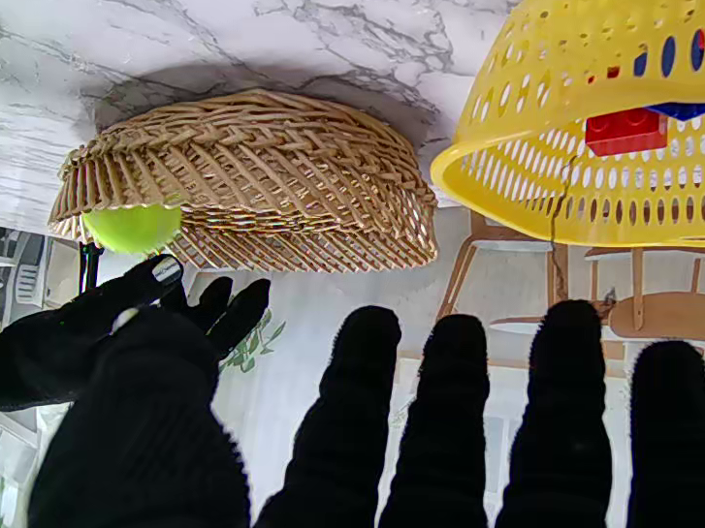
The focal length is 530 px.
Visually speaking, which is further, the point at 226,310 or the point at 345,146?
the point at 226,310

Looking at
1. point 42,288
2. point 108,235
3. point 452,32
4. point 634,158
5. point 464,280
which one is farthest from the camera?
point 42,288

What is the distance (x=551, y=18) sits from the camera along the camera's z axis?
0.173 m

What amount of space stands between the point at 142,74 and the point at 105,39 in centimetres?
3.2

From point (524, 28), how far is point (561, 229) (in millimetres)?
120

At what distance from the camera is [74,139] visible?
43.3 centimetres

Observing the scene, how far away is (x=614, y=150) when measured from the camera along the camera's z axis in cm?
23.4

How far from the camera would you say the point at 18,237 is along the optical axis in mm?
1843

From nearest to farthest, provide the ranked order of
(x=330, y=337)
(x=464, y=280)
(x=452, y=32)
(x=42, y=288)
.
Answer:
(x=452, y=32), (x=464, y=280), (x=330, y=337), (x=42, y=288)

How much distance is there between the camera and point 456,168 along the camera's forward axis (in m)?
0.208

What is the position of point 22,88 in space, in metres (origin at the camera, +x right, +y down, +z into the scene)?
(-0.194, -0.104, 0.347)

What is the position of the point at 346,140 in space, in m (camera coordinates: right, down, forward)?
(-0.002, -0.067, 0.296)

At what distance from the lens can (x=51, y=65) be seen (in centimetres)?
31.1

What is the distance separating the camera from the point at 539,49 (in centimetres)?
16.6

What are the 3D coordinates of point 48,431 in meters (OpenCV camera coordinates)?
(-0.830, 0.465, 1.541)

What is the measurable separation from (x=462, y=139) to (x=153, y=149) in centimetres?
19.9

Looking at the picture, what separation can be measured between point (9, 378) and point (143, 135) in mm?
162

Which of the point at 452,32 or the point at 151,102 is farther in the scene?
the point at 151,102

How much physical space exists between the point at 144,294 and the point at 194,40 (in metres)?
0.142

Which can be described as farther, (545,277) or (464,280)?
(464,280)

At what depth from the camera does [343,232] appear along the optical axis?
0.472 meters

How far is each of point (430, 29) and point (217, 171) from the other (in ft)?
0.426

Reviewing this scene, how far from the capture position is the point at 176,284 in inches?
13.11
